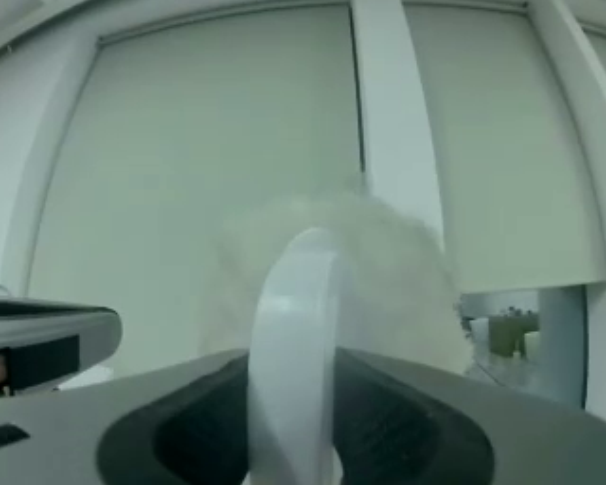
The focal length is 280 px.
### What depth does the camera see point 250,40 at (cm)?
Looks like 116.5 centimetres.

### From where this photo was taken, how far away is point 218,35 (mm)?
Close to 1200 millimetres.

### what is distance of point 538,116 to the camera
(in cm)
Roughly 95.4 centimetres.

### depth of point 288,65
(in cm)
I'd say 111.3 centimetres.

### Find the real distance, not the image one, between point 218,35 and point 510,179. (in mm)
~1511 millimetres

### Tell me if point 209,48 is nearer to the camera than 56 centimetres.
no

